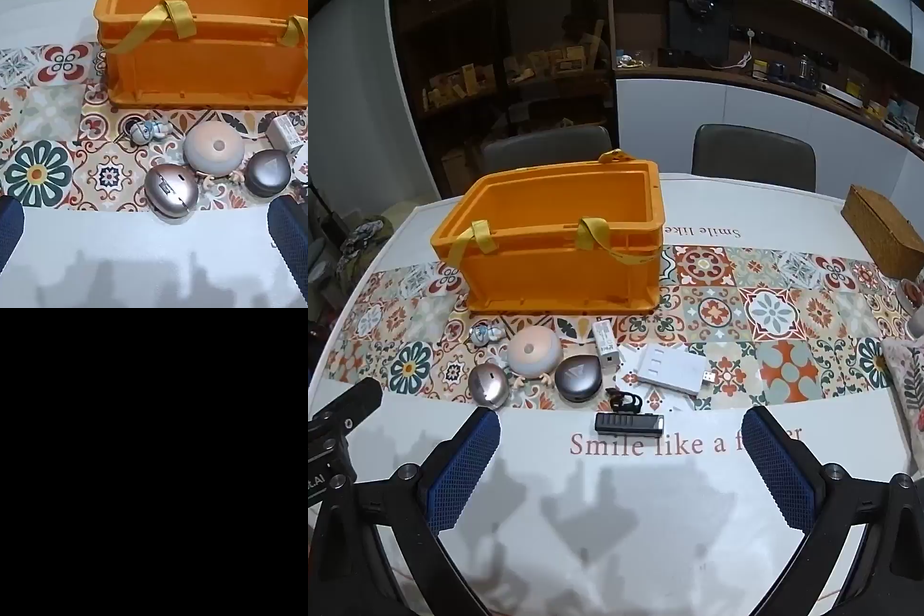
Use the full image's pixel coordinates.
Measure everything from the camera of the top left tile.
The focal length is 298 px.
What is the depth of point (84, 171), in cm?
34.9
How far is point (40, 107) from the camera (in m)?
0.412
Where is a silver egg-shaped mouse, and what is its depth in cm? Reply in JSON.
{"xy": [171, 191], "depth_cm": 30.1}
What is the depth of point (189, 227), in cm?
30.3
